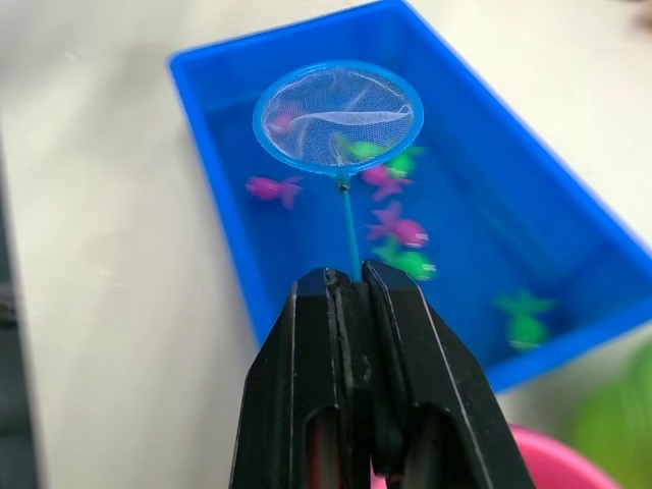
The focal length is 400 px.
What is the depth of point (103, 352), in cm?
24.2
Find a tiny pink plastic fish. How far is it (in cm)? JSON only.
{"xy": [266, 188], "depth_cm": 27.4}
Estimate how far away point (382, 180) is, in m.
0.276
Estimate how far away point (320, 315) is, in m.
0.067
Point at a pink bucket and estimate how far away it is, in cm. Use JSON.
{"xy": [555, 468], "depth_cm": 14.9}
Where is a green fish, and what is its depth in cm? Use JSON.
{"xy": [411, 262], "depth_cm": 24.4}
